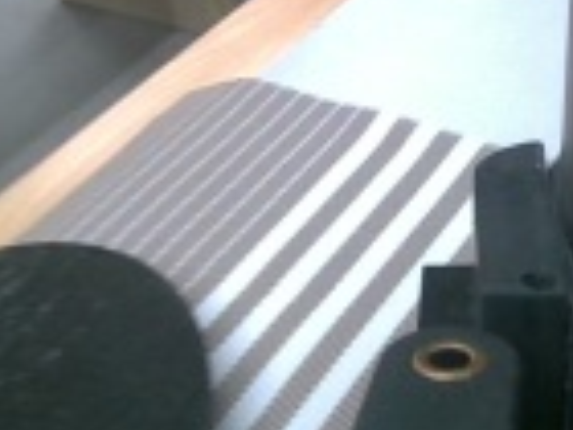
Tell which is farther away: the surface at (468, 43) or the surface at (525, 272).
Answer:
The surface at (468, 43).
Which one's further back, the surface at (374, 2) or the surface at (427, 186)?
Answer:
The surface at (374, 2).
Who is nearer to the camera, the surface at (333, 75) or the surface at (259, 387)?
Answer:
The surface at (259, 387).
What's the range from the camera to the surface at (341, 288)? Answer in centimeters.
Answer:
33.4 cm.
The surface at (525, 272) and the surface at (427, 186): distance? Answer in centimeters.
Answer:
28.2 cm.
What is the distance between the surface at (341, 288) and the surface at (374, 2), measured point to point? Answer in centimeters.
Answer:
20.5 cm.
